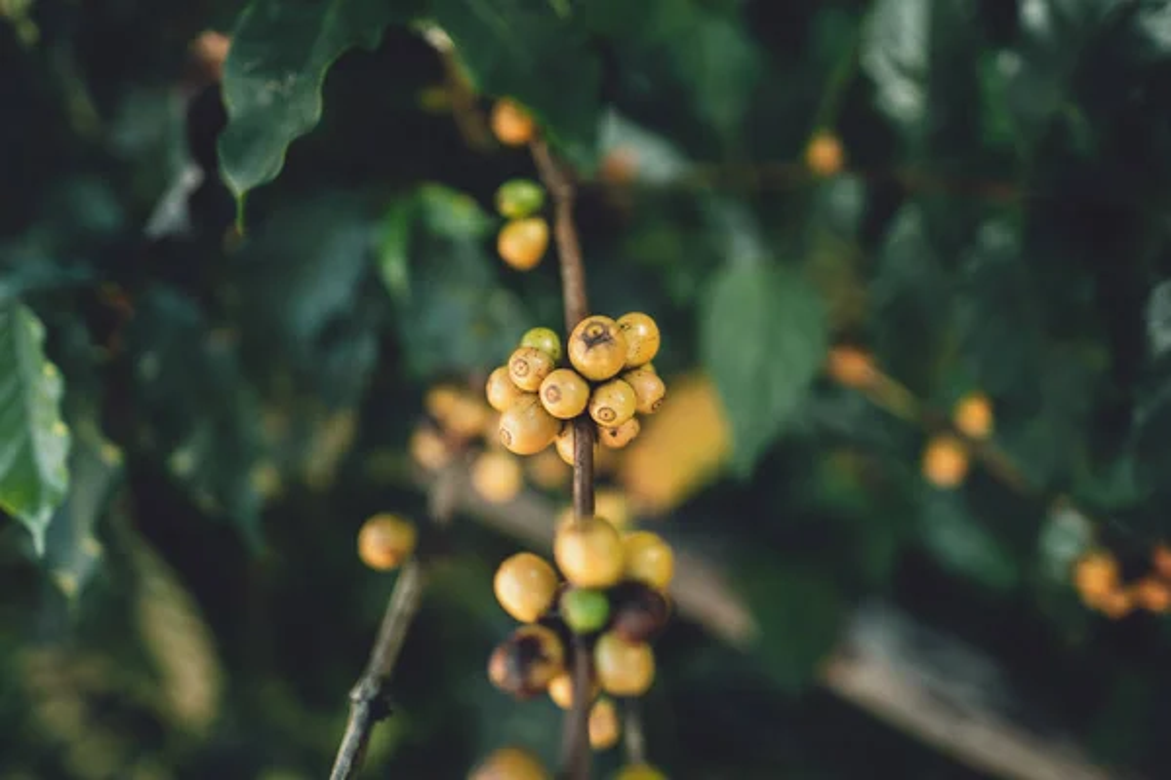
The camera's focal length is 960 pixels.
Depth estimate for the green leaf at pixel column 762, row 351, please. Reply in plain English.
Approximately 31.0 centimetres.
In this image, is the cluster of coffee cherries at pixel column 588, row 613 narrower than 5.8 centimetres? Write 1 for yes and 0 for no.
1
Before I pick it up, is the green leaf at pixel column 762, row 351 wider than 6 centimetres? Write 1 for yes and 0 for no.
0
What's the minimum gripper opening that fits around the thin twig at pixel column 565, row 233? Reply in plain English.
0.5 centimetres wide.
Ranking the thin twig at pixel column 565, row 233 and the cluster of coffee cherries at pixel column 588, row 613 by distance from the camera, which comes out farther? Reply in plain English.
That's the thin twig.
